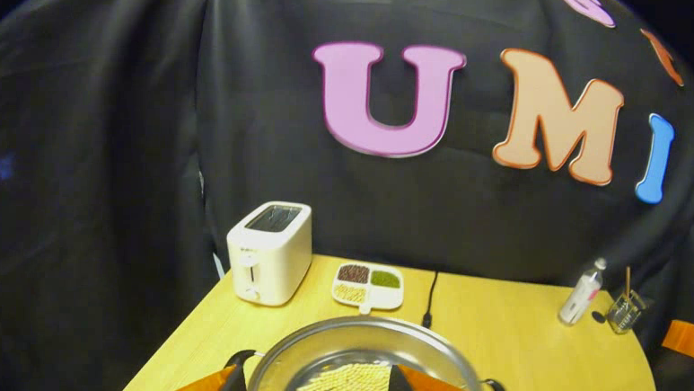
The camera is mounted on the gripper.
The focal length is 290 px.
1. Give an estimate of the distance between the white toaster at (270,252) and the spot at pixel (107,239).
37.0cm
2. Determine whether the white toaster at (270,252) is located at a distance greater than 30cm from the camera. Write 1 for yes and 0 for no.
1
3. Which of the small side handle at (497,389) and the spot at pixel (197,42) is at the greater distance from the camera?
the spot at pixel (197,42)
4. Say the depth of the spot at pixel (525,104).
46.7cm
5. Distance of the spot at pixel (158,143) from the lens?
57.1cm
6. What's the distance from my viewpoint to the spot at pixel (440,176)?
59.7cm
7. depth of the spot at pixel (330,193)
67.1cm
